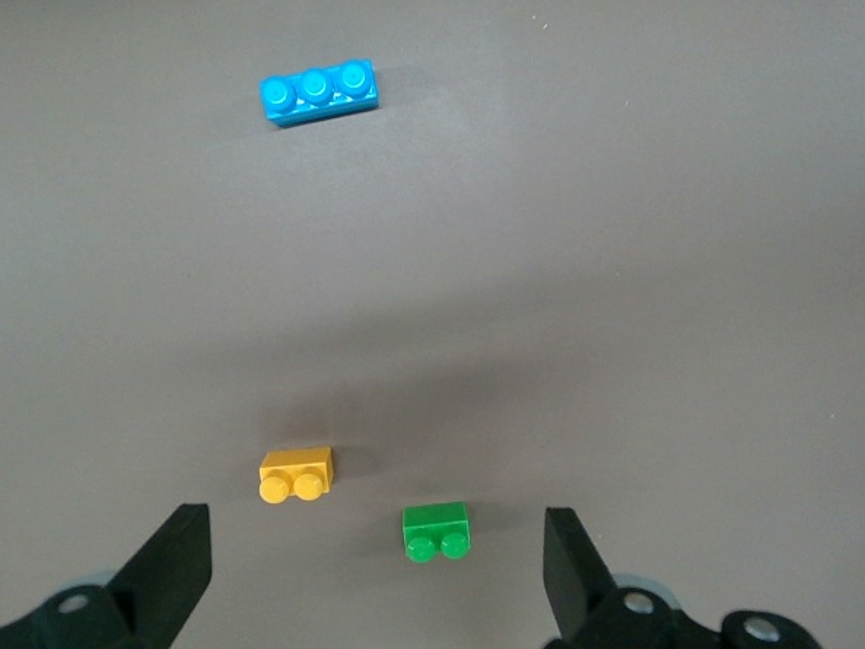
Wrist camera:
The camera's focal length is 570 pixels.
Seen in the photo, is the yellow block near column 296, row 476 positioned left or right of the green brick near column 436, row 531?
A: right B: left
B
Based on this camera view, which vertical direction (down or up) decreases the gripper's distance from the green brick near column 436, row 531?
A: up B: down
B
